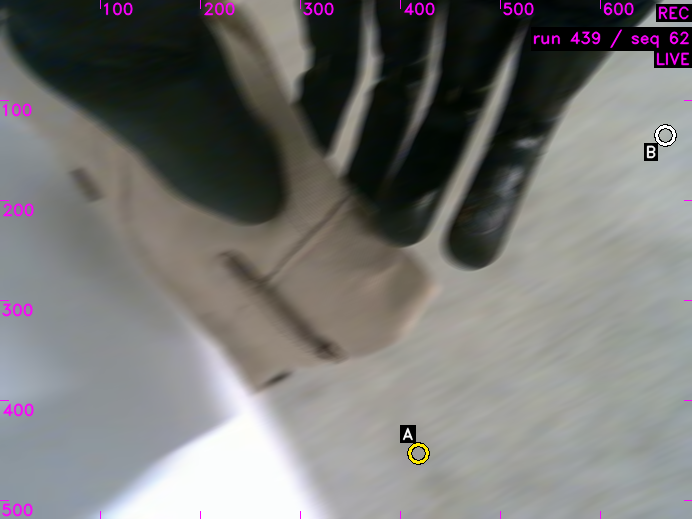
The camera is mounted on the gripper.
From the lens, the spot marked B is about 54.4cm away.
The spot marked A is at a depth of 56.1cm.
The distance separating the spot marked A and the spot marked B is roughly 52.3cm.
